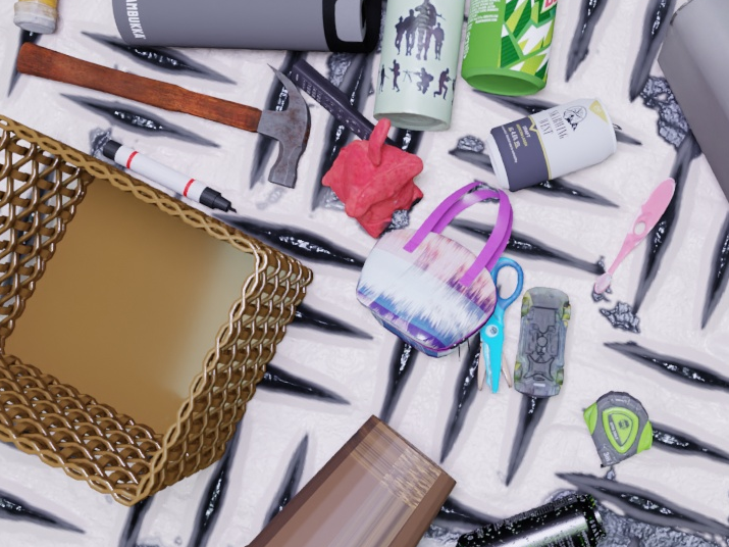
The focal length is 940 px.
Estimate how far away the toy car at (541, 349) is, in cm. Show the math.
Edge pixels: (548, 287), (536, 397)
Real size across the line of sight: about 10.6 cm
Apparent size = sqrt((548 - 536)^2 + (397 - 287)^2) = 111 px
Depth = focal length * real size / apparent size = 940 * 10.6 / 111 = 89.8 cm
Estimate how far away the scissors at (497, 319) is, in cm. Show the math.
Edge pixels: (512, 259), (489, 388)
Real size across the line of sight: about 12.6 cm
Apparent size = sqrt((512 - 489)^2 + (388 - 259)^2) = 131 px
Depth = focal length * real size / apparent size = 940 * 12.6 / 131 = 90.4 cm
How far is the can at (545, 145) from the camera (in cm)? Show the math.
Edge pixels: (491, 163), (611, 124)
Real size across the line of sight: about 12.2 cm
Apparent size = sqrt((611 - 491)^2 + (163 - 124)^2) = 126 px
Depth = focal length * real size / apparent size = 940 * 12.2 / 126 = 91.0 cm
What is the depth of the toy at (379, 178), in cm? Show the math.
Edge pixels: (348, 215), (419, 157)
Real size across the line of sight: about 8.6 cm
Apparent size = sqrt((419 - 348)^2 + (215 - 157)^2) = 92 px
Depth = focal length * real size / apparent size = 940 * 8.6 / 92 = 87.9 cm
